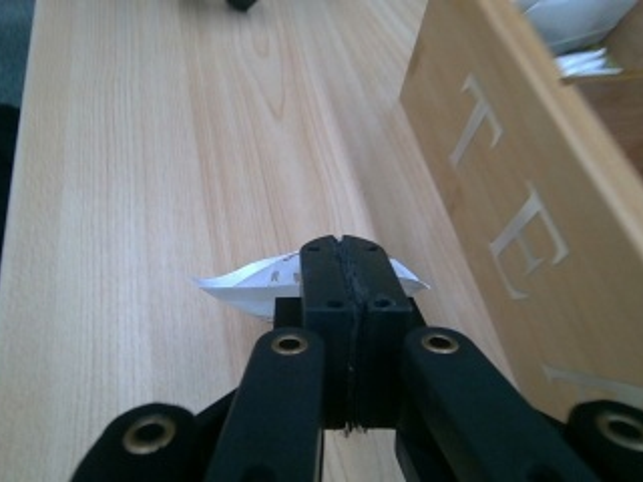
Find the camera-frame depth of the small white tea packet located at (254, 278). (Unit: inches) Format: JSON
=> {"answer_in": 5.2}
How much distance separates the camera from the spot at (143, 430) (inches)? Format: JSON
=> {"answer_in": 2.2}
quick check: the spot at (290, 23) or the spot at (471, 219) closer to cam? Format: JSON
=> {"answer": "spot at (471, 219)"}
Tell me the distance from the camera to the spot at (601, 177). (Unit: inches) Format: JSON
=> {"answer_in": 4.6}
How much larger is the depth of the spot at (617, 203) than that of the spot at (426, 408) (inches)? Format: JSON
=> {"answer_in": 1.9}
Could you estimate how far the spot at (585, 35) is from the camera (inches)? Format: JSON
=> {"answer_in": 7.3}
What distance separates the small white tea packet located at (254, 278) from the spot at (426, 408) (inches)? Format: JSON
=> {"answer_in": 3.0}
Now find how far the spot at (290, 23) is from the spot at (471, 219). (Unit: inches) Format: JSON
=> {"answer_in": 6.6}
